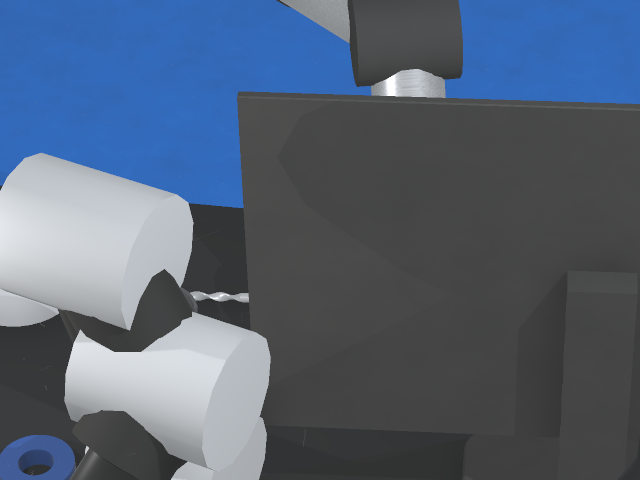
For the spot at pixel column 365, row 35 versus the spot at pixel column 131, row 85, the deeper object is the spot at pixel column 131, row 85.
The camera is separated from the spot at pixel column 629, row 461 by 2.28 m.
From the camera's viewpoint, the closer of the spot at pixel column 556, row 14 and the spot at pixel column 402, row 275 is the spot at pixel column 402, row 275.
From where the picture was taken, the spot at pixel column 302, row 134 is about 2.01 m away.
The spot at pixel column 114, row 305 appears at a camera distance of 1.86 m.
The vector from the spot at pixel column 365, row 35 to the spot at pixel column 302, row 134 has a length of 0.21 m.
